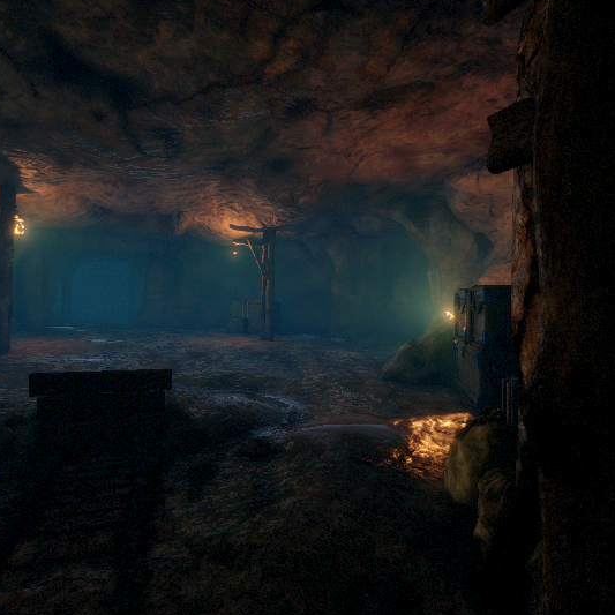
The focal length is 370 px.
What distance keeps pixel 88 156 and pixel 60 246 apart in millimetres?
14826

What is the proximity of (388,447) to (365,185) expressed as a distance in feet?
29.5

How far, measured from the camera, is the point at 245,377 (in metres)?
7.23

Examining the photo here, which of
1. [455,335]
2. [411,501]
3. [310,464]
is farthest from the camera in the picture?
[455,335]

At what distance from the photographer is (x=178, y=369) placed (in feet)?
26.5

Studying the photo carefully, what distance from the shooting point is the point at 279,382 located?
7.20m

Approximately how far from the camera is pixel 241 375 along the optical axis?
7.32 meters

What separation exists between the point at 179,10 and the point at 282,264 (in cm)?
1819

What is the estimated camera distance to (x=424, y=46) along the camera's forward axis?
4.82 m

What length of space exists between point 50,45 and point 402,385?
761cm

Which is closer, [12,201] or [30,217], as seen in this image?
[12,201]

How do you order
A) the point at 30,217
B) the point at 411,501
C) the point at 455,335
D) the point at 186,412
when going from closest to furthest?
the point at 411,501, the point at 186,412, the point at 455,335, the point at 30,217

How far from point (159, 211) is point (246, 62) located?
10.5 m

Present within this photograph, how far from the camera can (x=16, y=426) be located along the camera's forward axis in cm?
380

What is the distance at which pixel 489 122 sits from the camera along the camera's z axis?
167 centimetres

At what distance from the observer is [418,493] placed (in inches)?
116

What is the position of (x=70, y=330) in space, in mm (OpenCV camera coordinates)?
(-11273, 1107, 16951)

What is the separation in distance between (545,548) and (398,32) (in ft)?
17.4

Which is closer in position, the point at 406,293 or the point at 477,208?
the point at 477,208

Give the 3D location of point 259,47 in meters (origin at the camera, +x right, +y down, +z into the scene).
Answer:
(-0.65, -3.45, 4.77)

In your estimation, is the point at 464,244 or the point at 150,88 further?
the point at 464,244

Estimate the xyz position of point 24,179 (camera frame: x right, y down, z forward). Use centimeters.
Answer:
(-782, -353, 963)

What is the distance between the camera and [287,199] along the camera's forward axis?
33.7 ft
